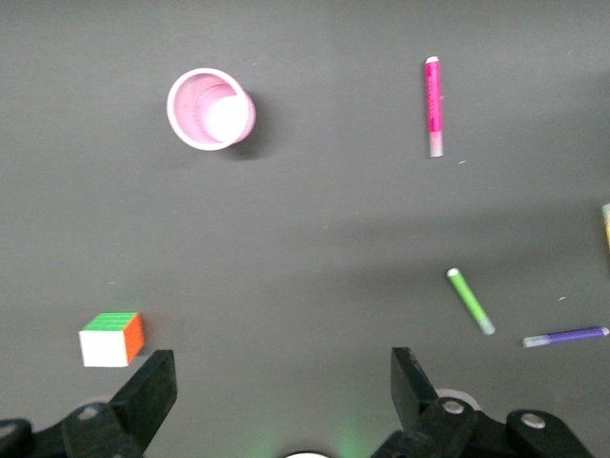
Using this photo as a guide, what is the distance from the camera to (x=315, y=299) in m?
0.590

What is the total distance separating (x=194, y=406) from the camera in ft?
2.096

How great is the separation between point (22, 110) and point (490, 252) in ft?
2.349

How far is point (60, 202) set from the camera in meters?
0.545

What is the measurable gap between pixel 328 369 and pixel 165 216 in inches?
14.31

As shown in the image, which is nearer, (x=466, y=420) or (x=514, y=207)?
(x=466, y=420)

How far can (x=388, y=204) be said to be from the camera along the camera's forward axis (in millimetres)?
554

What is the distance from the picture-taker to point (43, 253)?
1.850 ft

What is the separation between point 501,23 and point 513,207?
257 millimetres

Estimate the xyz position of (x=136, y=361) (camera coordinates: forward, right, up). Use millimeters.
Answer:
(615, -287, -214)

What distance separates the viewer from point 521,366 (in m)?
0.628

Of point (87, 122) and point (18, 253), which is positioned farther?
point (18, 253)

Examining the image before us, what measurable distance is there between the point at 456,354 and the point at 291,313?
0.944ft

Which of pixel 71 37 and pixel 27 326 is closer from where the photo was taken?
pixel 71 37

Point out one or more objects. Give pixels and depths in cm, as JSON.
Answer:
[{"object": "cup", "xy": [211, 108], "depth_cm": 51.1}, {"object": "marker", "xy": [434, 106], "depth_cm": 51.1}]

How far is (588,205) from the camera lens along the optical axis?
559 millimetres

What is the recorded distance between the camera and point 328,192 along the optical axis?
548mm

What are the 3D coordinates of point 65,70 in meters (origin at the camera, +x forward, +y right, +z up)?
(0.500, -0.331, 0.222)
